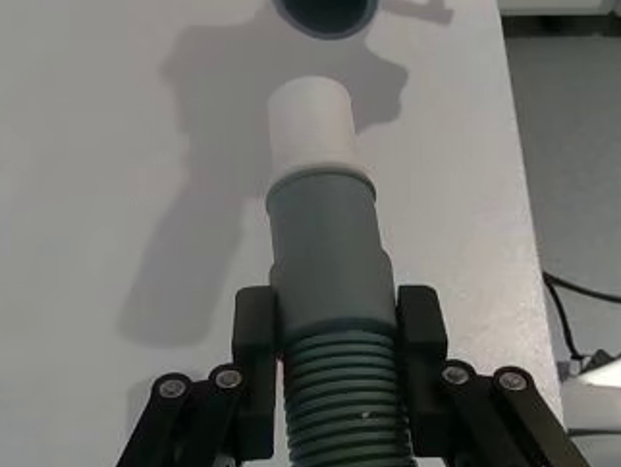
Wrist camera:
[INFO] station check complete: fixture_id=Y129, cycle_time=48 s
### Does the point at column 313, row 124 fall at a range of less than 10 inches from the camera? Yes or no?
Yes

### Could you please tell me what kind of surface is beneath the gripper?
A plain, pale tabletop

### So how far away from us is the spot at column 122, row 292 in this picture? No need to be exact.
10 inches

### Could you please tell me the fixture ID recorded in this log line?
The fixture ID recorded is Y129.

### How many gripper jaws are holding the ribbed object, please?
Two jaws

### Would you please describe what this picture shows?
A black two-jawed gripper holds a grey-green ribbed hose with a white end piece above a pale surface, with a dark round opening at the top edge and some black cables off to the right.

